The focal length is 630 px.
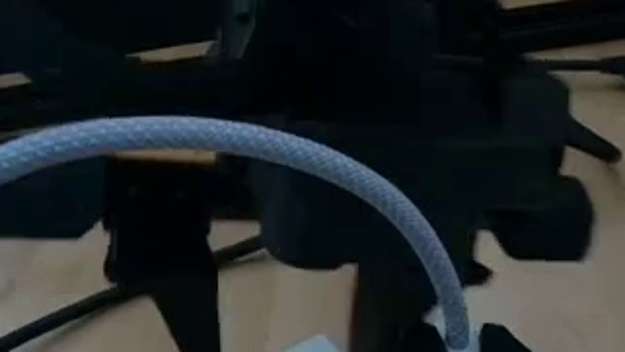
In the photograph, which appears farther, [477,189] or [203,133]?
[477,189]

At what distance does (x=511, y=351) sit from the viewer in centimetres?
8.8

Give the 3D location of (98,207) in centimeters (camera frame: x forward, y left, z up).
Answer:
(16.3, 5.2, -0.8)

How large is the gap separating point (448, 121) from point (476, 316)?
0.199 meters

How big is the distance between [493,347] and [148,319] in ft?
0.978

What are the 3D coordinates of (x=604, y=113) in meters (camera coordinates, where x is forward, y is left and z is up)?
(0.461, -0.222, 0.048)

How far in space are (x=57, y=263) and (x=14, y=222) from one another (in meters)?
0.287

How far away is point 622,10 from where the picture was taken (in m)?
0.586

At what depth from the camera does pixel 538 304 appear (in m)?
0.303

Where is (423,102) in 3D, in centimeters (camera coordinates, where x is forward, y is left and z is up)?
(13.2, -2.3, 1.5)

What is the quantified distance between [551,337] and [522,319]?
1.8 cm

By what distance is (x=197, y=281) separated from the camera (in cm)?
17.6

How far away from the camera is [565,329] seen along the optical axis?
28.5cm

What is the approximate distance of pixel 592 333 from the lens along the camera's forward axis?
0.280m

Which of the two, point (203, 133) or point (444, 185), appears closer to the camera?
point (203, 133)

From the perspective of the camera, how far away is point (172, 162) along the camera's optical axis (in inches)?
6.76

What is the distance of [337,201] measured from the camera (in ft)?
0.432

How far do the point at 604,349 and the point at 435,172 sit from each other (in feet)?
0.632

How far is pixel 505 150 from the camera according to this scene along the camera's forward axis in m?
0.133
